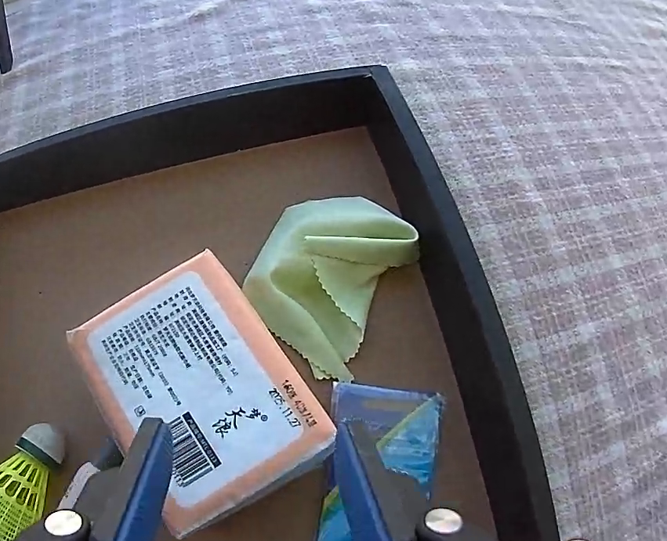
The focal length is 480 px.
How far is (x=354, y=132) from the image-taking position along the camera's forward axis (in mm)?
324

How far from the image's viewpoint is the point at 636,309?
28.4cm

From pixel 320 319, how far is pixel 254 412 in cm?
7.2

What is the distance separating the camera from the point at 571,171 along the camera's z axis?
32.8cm

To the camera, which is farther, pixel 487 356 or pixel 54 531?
pixel 487 356

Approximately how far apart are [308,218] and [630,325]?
0.736ft

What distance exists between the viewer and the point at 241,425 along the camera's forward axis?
19.0cm

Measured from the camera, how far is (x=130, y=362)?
19.7cm

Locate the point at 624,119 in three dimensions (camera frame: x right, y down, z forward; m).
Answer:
(0.267, -0.137, 0.363)

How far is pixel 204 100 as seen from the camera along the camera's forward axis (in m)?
0.273

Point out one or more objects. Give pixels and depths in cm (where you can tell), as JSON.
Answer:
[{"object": "black tray", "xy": [447, 223], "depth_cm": 24.3}, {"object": "orange pack", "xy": [189, 380], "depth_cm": 19.7}, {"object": "green cloth", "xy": [330, 278], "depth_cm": 25.7}, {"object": "bottle", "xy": [87, 474]}, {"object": "blue packet", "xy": [413, 431], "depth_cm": 23.3}]

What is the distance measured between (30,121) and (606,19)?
602mm

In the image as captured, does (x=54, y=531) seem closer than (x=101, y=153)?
Yes

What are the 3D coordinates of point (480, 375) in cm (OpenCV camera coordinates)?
(7.4, 5.0, 22.7)

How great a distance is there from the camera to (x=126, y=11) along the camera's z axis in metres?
0.389

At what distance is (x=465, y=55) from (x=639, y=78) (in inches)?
8.07

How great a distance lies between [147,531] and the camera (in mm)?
80

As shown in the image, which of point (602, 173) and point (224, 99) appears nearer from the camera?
point (224, 99)
